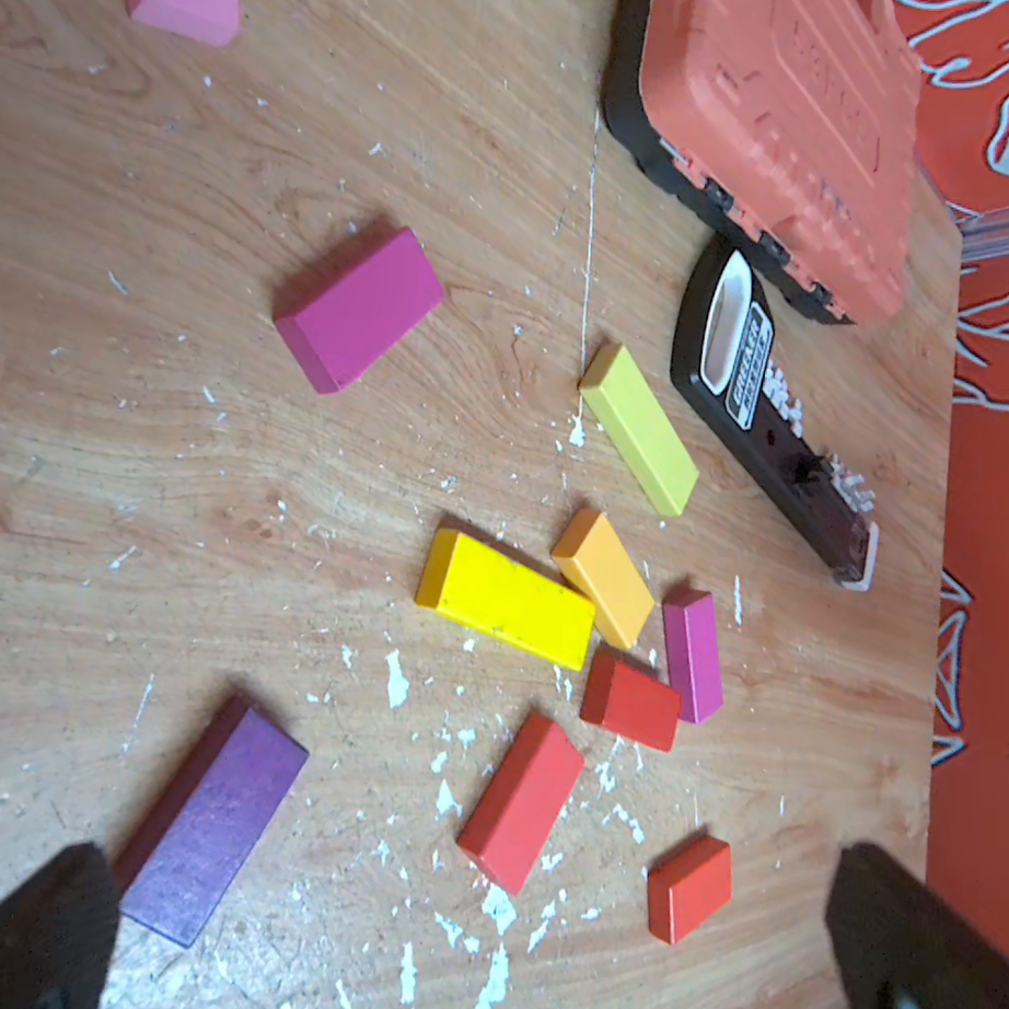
Prompt: How wide do my fingers need to spread to hold the purple block at column 215, row 822?
Response: Maybe 0.032 meters.

